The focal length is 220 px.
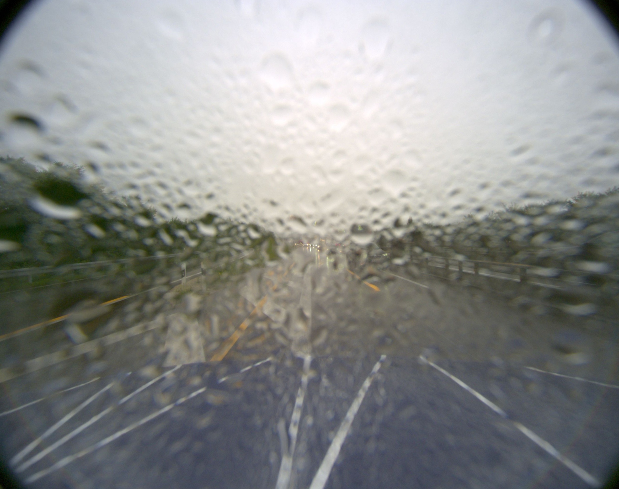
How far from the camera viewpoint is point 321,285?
27.8 ft

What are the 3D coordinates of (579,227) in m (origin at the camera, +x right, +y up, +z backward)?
(38.32, 2.76, -30.98)

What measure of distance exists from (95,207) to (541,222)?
5880 centimetres

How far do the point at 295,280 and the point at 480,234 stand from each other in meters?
54.3

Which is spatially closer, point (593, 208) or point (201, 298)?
point (201, 298)

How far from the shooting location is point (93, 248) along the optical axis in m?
16.9

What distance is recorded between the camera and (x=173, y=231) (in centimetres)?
3099

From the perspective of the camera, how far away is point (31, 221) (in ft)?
42.1

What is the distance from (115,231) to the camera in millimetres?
20263

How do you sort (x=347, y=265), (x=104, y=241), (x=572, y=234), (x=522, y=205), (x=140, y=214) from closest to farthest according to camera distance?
(x=347, y=265) → (x=104, y=241) → (x=140, y=214) → (x=572, y=234) → (x=522, y=205)

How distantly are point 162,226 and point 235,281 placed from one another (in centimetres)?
2319

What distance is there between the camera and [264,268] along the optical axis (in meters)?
14.9

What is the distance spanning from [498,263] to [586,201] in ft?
104

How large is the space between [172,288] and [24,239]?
38.3 ft

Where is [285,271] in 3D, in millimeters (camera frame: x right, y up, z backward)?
(-1515, -1481, -12983)

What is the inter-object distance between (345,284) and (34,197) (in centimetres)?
1959

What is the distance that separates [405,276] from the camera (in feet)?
33.2

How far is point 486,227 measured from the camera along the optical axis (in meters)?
46.8

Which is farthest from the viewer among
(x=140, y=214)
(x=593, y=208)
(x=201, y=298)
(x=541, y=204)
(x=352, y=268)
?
(x=541, y=204)

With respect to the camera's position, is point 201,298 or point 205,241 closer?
point 201,298

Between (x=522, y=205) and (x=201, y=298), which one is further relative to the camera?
(x=522, y=205)

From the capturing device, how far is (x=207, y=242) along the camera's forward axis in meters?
47.8

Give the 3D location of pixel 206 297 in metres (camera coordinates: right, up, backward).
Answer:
(-3.48, -1.68, -7.28)
